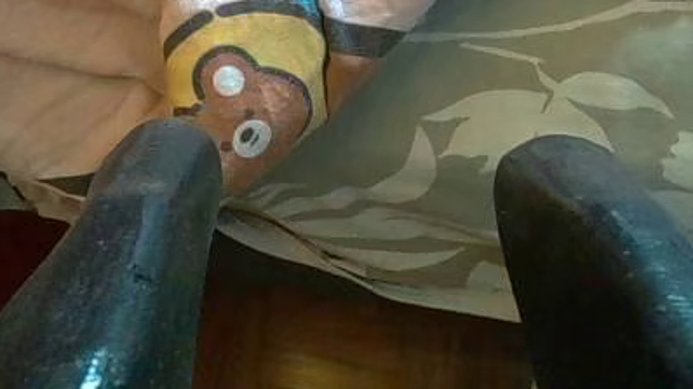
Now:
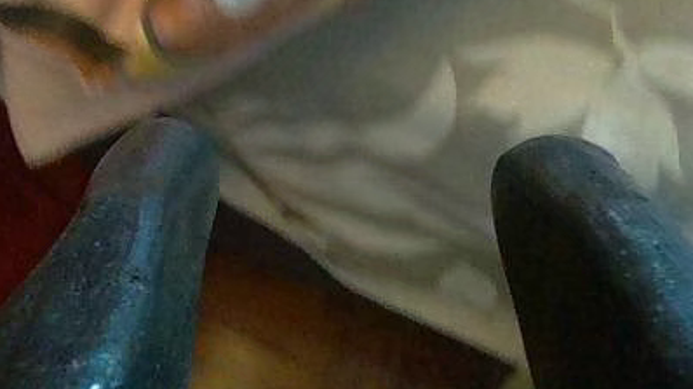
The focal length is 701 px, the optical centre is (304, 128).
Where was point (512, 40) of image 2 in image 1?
[464, 99]
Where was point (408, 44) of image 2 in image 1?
[385, 120]
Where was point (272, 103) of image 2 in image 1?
[292, 183]
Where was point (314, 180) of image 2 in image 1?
[341, 228]
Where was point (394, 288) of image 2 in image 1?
[432, 293]
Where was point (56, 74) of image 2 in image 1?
hidden
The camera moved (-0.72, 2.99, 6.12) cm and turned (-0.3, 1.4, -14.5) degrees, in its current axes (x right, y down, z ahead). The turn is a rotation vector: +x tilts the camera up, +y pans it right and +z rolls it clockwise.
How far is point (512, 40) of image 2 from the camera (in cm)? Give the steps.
Match in image 1: (464, 99)
Lens distortion: small
Corrected for the turn = (464, 99) rotated by (0.3, -1.4, 14.5) degrees = (449, 134)
Shift in y = 134 - 40 = 94 px
Pixels from centre = 134 - 128 = 6 px
Depth = (focal length · move down - pixels from centre · move ahead) / shift = (701 · 2.99 - 6 · 6.12) / 94 = (2095.99 - 36.72) / 94 = 2059.27 / 94 = 21.9 cm
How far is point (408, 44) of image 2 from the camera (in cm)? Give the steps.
Match in image 1: (385, 120)
Lens distortion: small
Corrected for the turn = (385, 120) rotated by (0.3, -1.4, 14.5) degrees = (368, 135)
Shift in y = 135 - 44 = 91 px
Pixels from centre = 135 - 128 = 7 px
Depth = (focal length · move down - pixels from centre · move ahead) / shift = (701 · 2.99 - 7 · 6.12) / 91 = (2095.99 - 42.84) / 91 = 2053.15 / 91 = 22.6 cm
